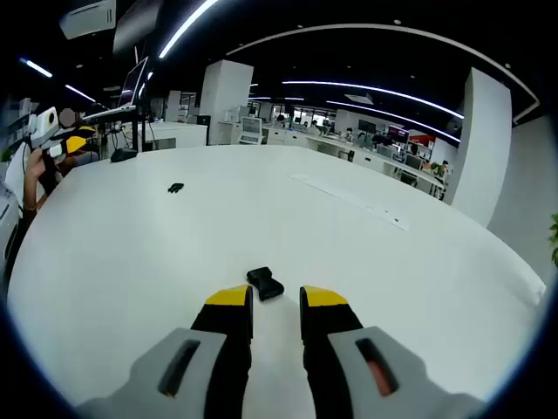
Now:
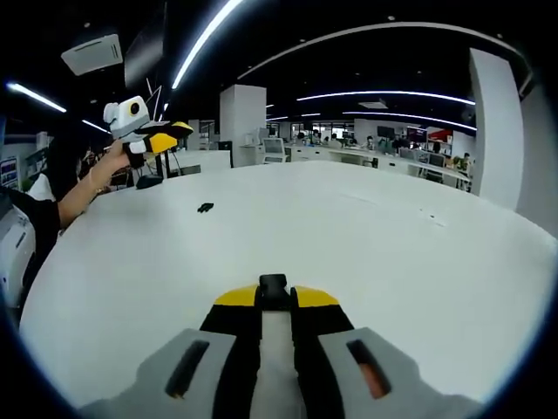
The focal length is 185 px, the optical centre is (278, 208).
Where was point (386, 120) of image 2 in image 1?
[369, 115]
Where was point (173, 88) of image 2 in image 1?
[160, 57]
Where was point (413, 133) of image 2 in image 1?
[395, 132]
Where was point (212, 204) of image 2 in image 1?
[182, 185]
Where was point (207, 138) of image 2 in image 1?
[186, 110]
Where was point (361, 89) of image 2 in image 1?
[350, 82]
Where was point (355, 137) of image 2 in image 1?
[335, 127]
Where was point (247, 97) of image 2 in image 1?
[233, 73]
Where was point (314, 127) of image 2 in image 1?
[295, 111]
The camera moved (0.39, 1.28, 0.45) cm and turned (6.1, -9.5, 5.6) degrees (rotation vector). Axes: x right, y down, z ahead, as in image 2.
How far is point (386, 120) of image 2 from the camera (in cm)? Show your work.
Match in image 1: (369, 115)
Lens distortion: too large to triangulate
Depth ≈ 418.2 cm
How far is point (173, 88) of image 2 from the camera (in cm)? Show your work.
Match in image 1: (160, 57)
Lens distortion: too large to triangulate
Depth ≈ 356.4 cm
